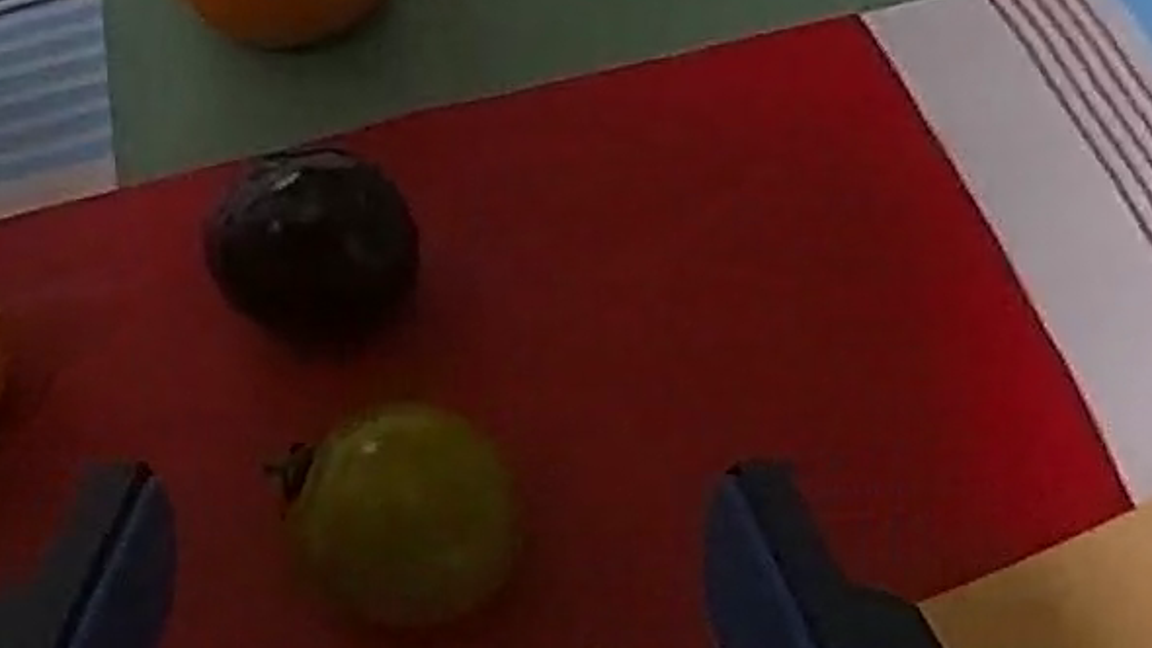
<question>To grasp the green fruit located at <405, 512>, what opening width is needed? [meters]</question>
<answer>0.028m</answer>
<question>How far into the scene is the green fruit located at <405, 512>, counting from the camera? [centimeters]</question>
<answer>13.3cm</answer>
